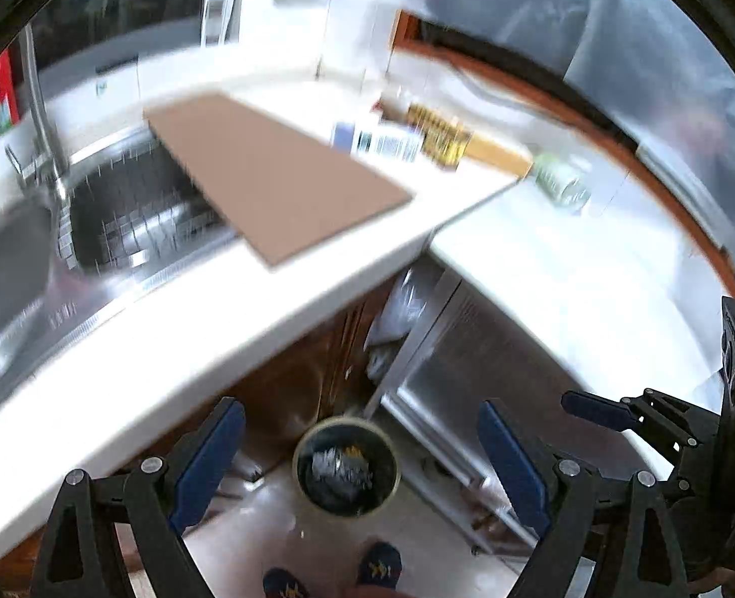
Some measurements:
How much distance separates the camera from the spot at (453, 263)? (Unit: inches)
I'd say 10.6 in.
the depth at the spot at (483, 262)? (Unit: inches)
I'd estimate 10.8 in.
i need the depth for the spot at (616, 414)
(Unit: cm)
I'd say 13.9 cm.
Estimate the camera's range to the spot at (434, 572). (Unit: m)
Depth: 0.623 m.
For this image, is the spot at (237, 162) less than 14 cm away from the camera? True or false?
False
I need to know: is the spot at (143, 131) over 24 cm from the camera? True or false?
True
